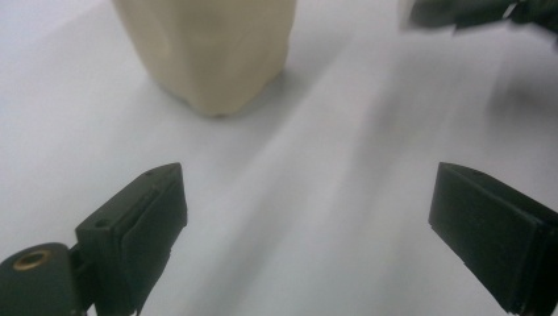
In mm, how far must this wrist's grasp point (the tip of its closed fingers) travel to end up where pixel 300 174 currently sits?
64

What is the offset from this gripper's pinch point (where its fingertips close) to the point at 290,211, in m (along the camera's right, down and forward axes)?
(-0.004, 0.024, 0.053)

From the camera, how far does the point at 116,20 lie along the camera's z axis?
0.732ft

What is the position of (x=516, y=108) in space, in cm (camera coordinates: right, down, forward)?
(18.5, -3.8, 21.9)

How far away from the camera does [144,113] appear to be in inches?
7.34

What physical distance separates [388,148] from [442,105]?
0.063m

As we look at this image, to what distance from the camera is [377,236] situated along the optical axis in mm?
163

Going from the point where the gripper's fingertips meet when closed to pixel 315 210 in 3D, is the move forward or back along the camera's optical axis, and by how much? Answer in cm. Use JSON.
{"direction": "forward", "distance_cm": 5.4}

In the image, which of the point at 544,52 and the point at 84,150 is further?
the point at 544,52

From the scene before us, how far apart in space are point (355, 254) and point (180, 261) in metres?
0.094

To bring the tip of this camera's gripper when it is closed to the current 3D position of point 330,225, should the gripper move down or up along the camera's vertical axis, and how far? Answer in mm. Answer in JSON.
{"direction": "down", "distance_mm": 32}

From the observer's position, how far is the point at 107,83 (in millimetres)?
195

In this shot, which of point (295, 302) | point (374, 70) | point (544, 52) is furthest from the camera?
point (544, 52)

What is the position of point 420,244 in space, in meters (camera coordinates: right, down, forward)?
(0.082, 0.050, 0.163)

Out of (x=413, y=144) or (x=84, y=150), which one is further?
(x=413, y=144)

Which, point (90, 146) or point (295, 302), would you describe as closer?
point (295, 302)

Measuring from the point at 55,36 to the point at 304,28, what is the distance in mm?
190

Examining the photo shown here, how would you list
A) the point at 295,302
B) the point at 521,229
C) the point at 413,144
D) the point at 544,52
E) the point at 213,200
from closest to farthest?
1. the point at 521,229
2. the point at 295,302
3. the point at 213,200
4. the point at 413,144
5. the point at 544,52

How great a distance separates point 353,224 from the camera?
0.165 metres

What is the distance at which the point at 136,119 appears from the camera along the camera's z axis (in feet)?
0.604

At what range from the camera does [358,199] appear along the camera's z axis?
172mm

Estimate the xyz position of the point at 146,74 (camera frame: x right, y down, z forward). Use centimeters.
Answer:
(-9.3, -5.9, 20.1)

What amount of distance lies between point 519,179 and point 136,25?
0.252m

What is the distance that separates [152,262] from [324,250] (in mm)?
105

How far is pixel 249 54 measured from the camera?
0.152m

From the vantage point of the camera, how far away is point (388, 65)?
227 mm

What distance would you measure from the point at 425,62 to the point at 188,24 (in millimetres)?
197
